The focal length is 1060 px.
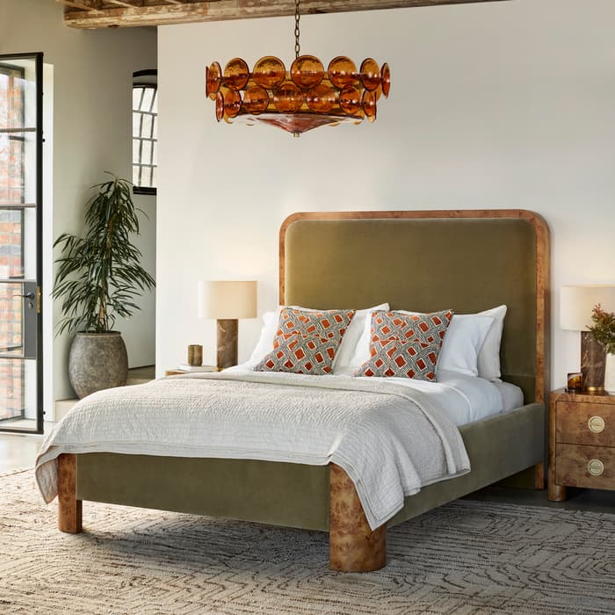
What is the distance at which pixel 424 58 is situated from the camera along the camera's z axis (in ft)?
20.4

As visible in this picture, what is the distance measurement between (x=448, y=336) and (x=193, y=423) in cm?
184

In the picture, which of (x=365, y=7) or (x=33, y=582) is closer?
(x=33, y=582)

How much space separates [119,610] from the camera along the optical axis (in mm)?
3654

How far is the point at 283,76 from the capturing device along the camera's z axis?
4.16 metres

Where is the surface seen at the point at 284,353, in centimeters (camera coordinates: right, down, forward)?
(-13, 25, 570)

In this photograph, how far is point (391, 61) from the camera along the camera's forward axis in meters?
6.29

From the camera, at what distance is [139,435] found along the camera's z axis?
14.8 feet

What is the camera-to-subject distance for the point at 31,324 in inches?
285

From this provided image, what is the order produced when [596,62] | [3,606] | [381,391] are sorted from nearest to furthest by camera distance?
[3,606] < [381,391] < [596,62]

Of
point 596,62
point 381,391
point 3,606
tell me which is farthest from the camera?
point 596,62

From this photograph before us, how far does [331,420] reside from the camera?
13.8ft

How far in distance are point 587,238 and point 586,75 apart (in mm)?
899

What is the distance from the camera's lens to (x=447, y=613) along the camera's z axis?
3629 millimetres

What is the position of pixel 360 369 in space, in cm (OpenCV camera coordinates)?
(28, 32, 550)

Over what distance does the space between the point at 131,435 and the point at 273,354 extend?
1.37 meters

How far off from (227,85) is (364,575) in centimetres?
198

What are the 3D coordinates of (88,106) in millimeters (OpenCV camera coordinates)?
(-1647, -1508, 7934)

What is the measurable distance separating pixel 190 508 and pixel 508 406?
6.46 ft

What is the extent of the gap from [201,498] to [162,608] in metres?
0.80

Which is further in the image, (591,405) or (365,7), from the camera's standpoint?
(365,7)

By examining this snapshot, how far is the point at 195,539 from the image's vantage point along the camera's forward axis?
15.2ft
